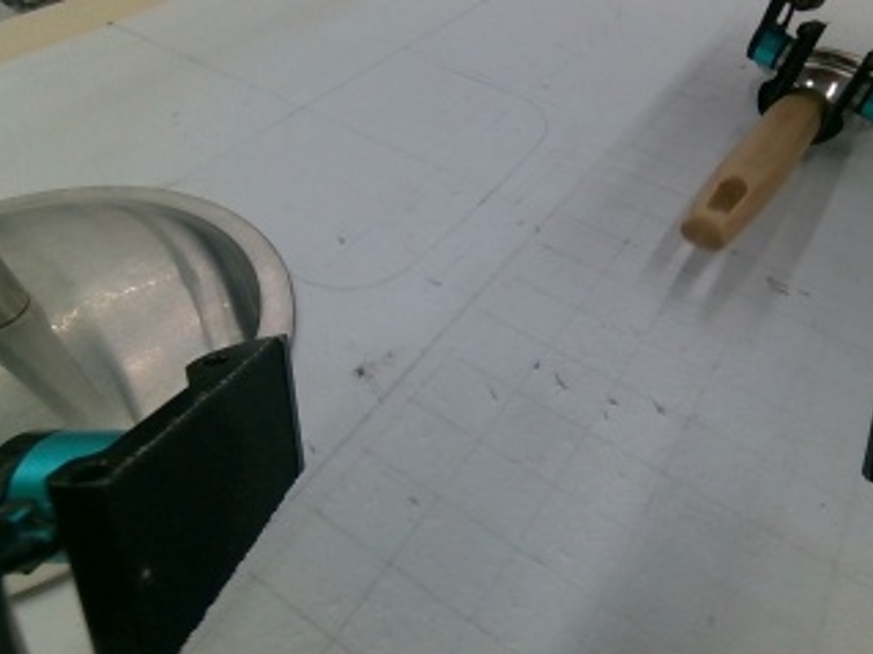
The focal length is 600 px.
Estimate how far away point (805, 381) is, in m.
0.19
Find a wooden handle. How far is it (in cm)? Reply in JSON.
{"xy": [759, 165], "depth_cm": 23.2}
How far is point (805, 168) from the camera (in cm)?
26.9
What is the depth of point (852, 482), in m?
0.17
